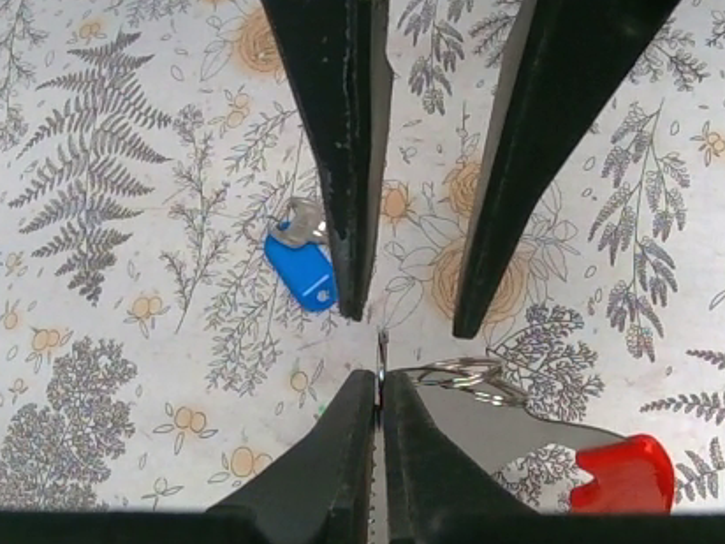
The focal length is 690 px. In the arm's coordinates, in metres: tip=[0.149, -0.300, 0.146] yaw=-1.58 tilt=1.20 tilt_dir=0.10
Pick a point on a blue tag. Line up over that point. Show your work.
Blue tag: pixel (305, 270)
Where the gripper would land: (474, 441)
Gap right in the image ≈ -0.073 m
Gap up in the image ≈ 0.077 m
Image right, in the arm's axes = (cos(yaw), sin(yaw)) = (cos(-1.58), sin(-1.58)) = (-0.009, -1.000)
Image up, in the arm's axes = (-sin(yaw), cos(yaw)) = (1.000, -0.009)
Move = gap right × image right + gap up × image up = -0.073 × (-0.009, -1.000) + 0.077 × (1.000, -0.009) = (0.078, 0.072) m
Target = tip + move = (0.149, -0.300) + (0.078, 0.072) = (0.227, -0.228) m
Distance to move = √(0.078² + 0.072²) = 0.106 m
Lined up before moving (within 0.02 m)? 0.106 ≥ 0.02, so no
